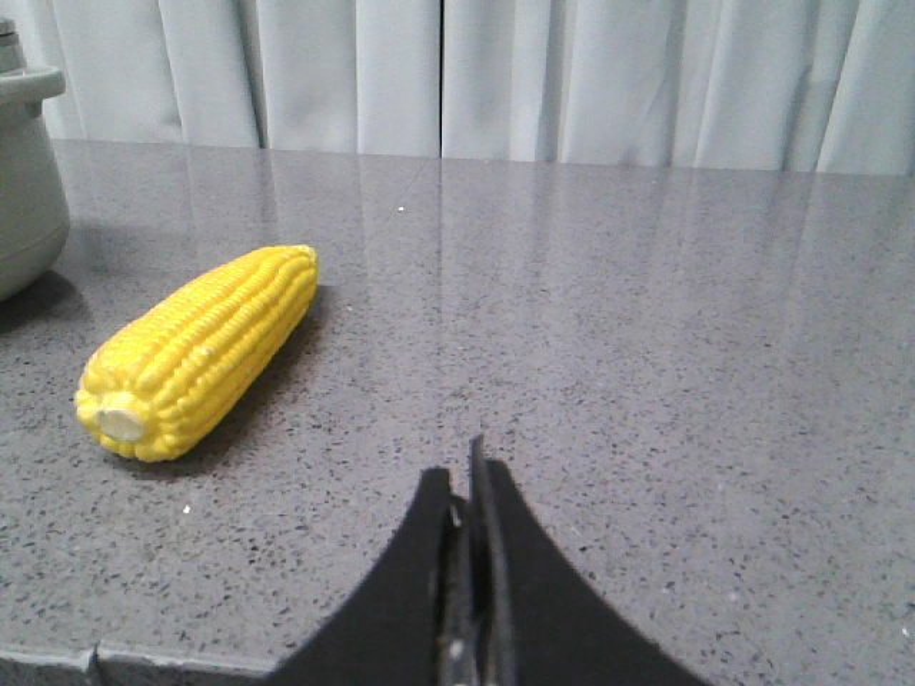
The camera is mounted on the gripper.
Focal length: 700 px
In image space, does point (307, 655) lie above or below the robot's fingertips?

below

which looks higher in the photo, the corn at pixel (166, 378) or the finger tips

the corn at pixel (166, 378)

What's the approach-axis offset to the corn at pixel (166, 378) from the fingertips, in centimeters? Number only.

12.7

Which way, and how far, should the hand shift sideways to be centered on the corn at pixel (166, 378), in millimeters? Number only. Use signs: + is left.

+104

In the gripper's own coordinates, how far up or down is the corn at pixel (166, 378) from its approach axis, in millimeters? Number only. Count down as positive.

+33

